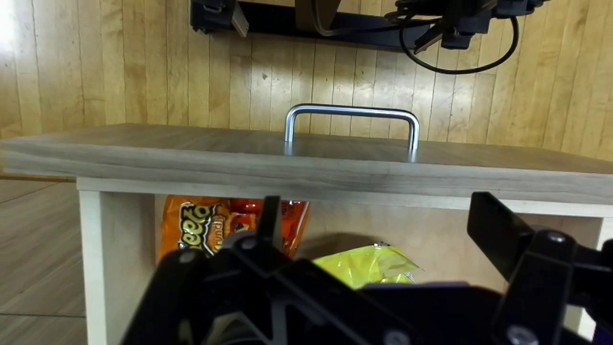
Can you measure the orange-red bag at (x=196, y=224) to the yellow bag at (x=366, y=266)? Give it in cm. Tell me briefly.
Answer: Roughly 15.3 centimeters.
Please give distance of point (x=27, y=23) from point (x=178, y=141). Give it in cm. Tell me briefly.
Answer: They're about 104.2 centimeters apart.
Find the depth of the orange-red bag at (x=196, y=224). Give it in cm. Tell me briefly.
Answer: Approximately 28.9 centimeters.
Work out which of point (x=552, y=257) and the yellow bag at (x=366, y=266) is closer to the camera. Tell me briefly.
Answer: Going with point (x=552, y=257).
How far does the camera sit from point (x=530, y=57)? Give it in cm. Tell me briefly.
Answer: Maybe 96.2 centimeters.
